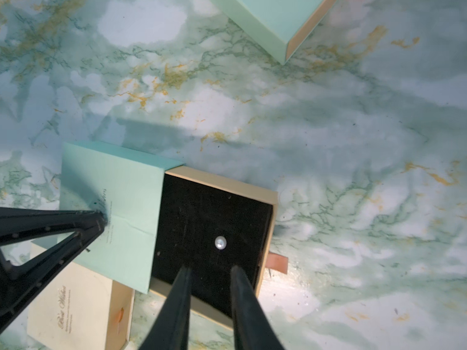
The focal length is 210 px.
(1) Along the gripper's forward direction, how far do the fingertips have left to the mint sleeve @ (119,205) in cm?
Solution: 6.3 cm
(2) Is the mint sleeve @ (119,205) left or right of the gripper, and by how much in cm?
Solution: 6.6 cm to the left
